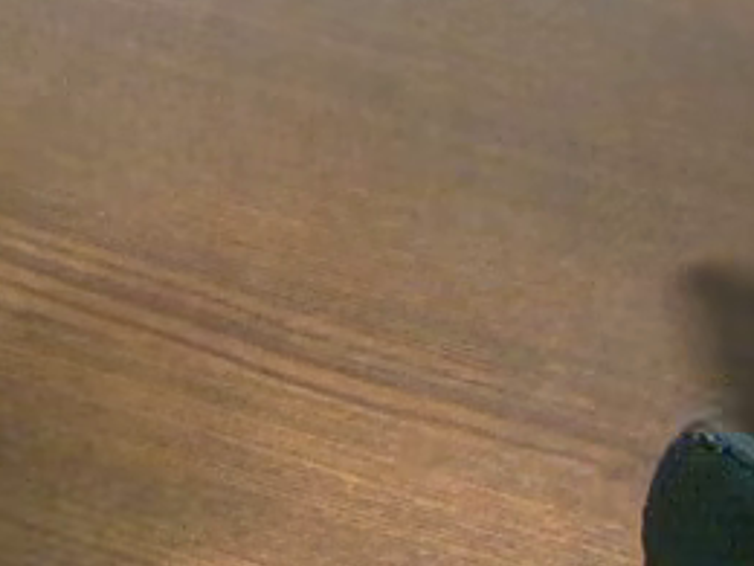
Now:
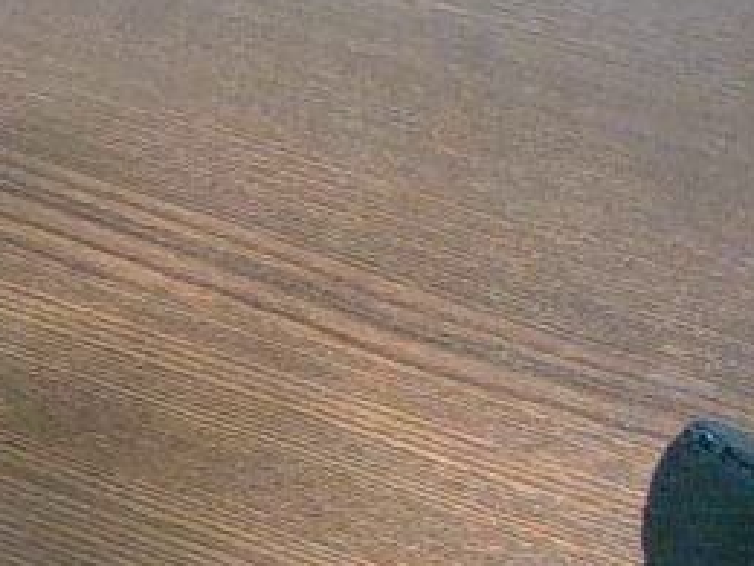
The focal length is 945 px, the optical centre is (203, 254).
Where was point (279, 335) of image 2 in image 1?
[205, 370]
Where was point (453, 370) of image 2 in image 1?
[361, 396]
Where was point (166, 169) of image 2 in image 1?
[100, 217]
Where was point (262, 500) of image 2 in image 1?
[191, 523]
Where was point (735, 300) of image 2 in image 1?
[612, 321]
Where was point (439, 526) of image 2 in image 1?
[347, 539]
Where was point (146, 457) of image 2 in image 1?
[86, 488]
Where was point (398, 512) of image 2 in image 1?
[311, 528]
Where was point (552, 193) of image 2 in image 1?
[452, 226]
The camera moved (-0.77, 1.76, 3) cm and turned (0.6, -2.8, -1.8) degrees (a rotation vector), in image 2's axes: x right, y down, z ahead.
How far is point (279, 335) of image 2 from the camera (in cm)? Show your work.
Same point in image 1: (205, 370)
Lens distortion: small
Without the rotation = (205, 370) rotated by (-0.6, 2.8, 1.8) degrees = (247, 381)
Parallax in y = 381 - 335 = 46 px
Pixels from centre = 381 - 254 = 127 px
Depth = (focal length × move down - pixels from centre × move ahead) / parallax = (945 × 1.76 - 127 × 3) / 46 = (1663.2 - 381) / 46 = 1282.2 / 46 = 27.9 cm
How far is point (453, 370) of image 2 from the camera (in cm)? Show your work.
Same point in image 1: (361, 396)
Lens distortion: small
Without the rotation = (361, 396) rotated by (-0.6, 2.8, 1.8) degrees = (404, 413)
Parallax in x = 404 - 453 = -49 px
Pixels from centre = 404 - 203 = 201 px
Depth = (focal length × move right - pixels from centre × move ahead) / parallax = (945 × (-0.77) - 201 × 3) / (-49) = (-727.65 - 603) / (-49) = -1330.65 / (-49) = 27.2 cm
